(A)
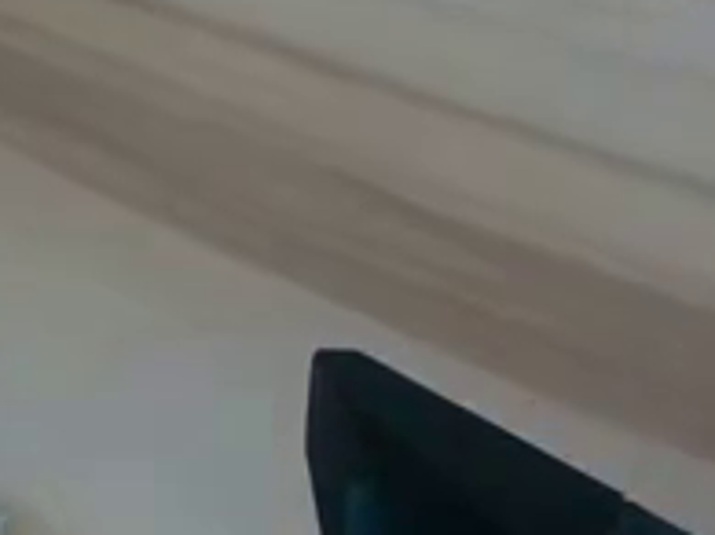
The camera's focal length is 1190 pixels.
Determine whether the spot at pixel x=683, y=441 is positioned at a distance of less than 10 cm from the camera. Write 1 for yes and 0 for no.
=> 0
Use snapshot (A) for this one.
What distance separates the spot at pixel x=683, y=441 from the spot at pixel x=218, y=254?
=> 10.5 cm
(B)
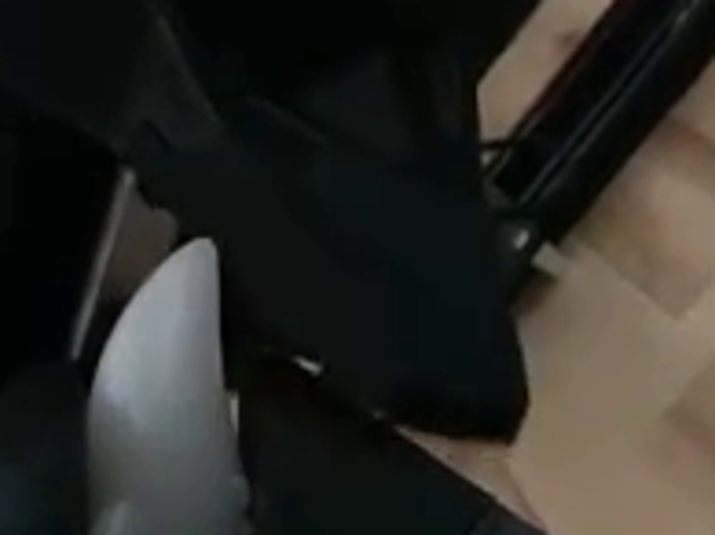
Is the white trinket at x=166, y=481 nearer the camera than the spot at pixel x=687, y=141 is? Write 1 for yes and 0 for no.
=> 1
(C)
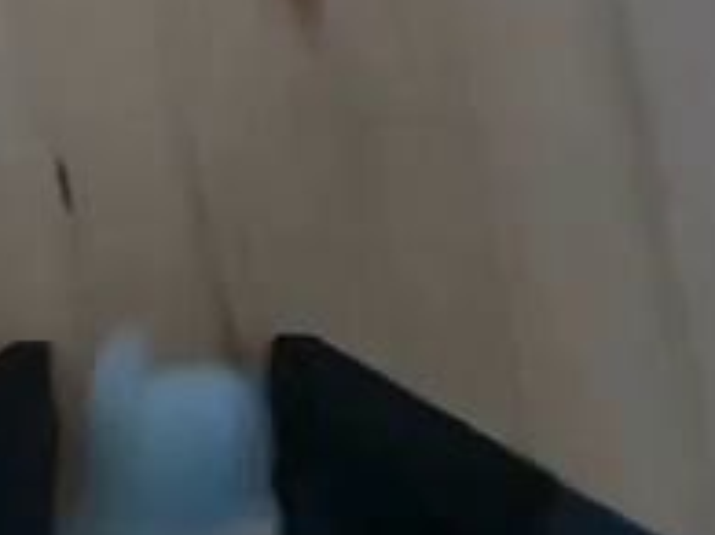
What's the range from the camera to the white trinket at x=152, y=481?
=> 9.8 cm
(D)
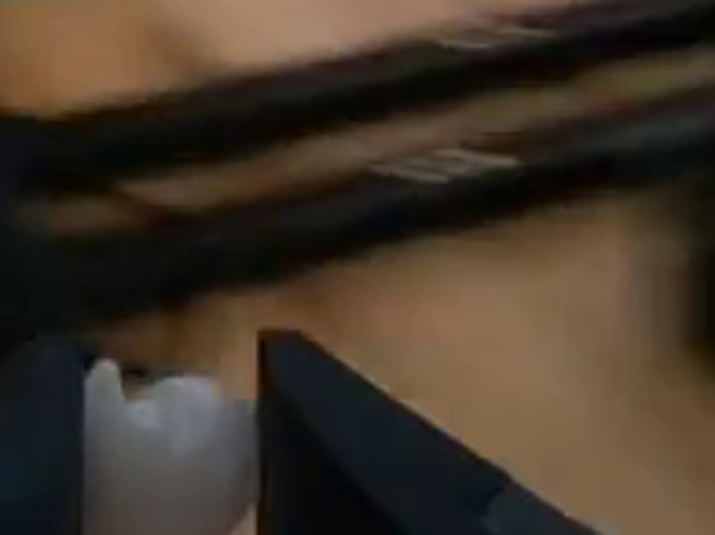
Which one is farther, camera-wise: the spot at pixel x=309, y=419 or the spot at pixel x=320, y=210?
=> The spot at pixel x=320, y=210
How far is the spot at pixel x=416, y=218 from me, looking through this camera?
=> 35.2 cm
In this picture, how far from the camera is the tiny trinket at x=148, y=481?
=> 9.6 cm
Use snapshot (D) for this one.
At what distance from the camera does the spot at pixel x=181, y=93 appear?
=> 35.7 cm
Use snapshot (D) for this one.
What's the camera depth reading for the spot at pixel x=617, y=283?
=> 35.2 cm
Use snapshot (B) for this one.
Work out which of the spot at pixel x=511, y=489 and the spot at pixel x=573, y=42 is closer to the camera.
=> The spot at pixel x=511, y=489
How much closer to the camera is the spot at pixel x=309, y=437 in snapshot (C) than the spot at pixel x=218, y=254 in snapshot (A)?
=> 18.7 cm
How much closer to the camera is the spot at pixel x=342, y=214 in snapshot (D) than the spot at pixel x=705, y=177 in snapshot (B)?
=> 20.8 cm
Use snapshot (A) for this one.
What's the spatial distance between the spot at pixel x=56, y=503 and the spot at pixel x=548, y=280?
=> 12.2 cm
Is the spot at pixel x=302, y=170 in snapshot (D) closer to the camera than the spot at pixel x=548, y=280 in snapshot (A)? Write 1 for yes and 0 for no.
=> 0
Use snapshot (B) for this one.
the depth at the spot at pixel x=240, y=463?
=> 10.0 cm
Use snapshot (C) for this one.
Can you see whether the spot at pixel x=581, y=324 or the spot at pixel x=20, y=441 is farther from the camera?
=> The spot at pixel x=581, y=324
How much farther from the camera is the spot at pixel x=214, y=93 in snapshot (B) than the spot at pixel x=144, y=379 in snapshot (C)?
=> 2.5 cm
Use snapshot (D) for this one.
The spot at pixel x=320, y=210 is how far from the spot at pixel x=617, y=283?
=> 8.2 cm
